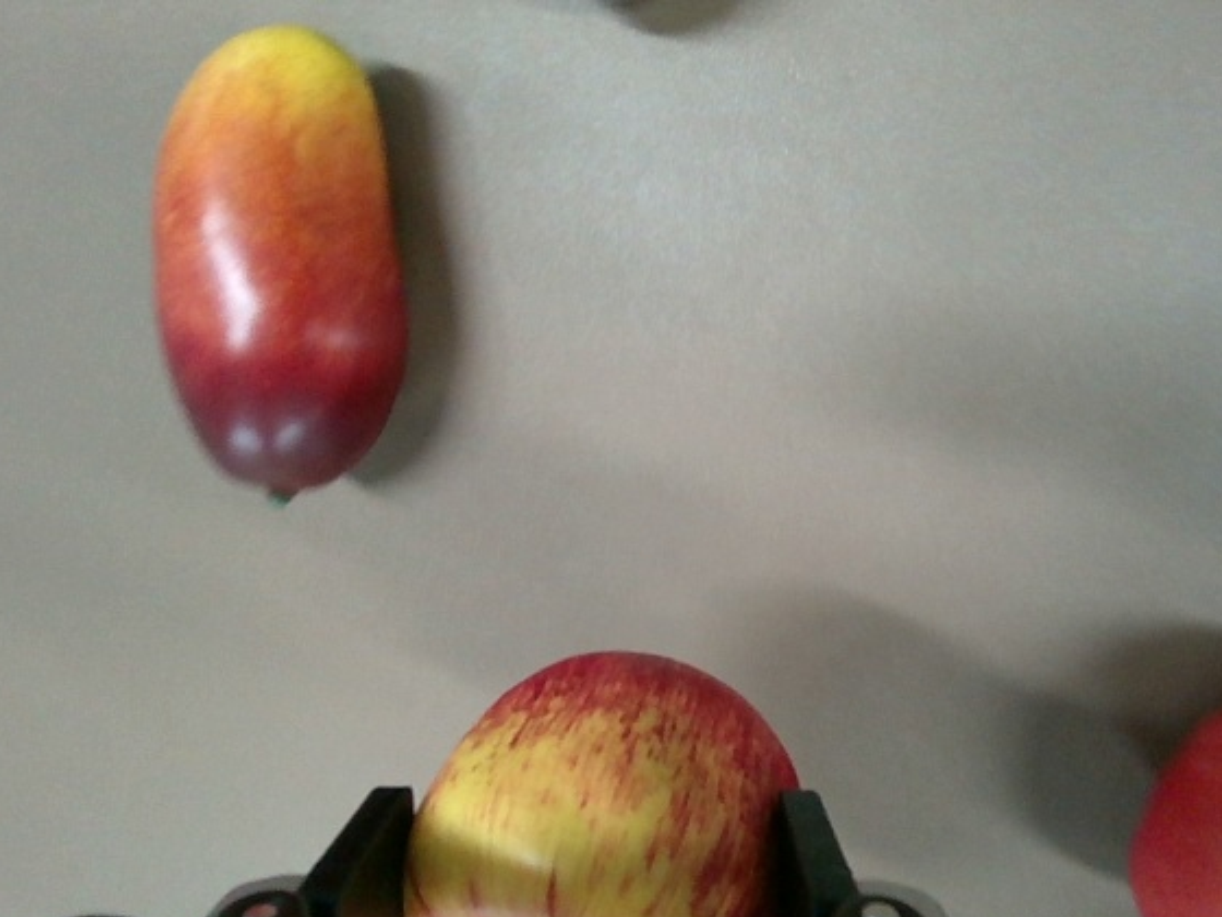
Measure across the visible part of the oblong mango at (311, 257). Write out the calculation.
True span ≈ 6.1 cm
Edge pixels: (155, 279), (397, 245)
Span in the image = √((397 − 155)² + (279 − 245)²) = 244 px
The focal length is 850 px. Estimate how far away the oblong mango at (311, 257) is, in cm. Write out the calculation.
Depth = focal length × true span ÷ span in the image = 850 × 6.1 ÷ 244 = 21.2 cm
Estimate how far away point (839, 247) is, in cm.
21.4
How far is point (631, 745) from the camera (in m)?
0.139
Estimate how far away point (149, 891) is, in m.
0.376
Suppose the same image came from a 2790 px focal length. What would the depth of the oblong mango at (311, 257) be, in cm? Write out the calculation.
Depth = focal length × true span ÷ span in the image = 2790 × 6.1 ÷ 244 = 69.8 cm
